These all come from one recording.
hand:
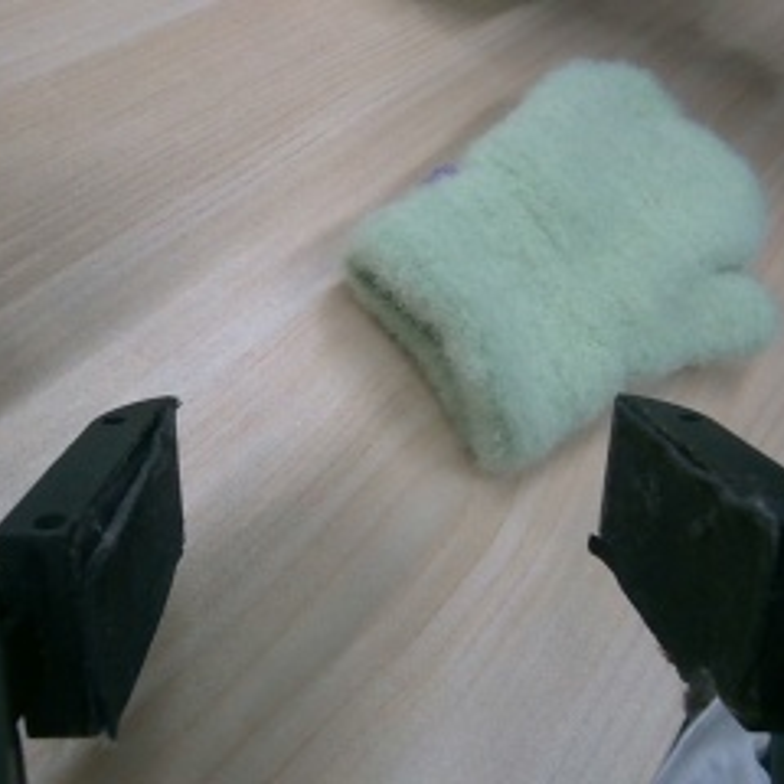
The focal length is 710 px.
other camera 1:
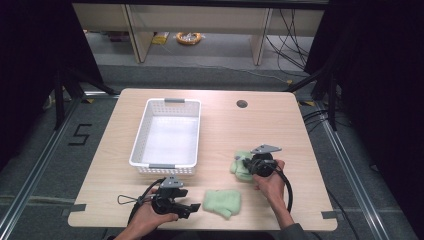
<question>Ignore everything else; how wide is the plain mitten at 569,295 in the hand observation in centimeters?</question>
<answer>My estimate is 6.6 centimeters.</answer>
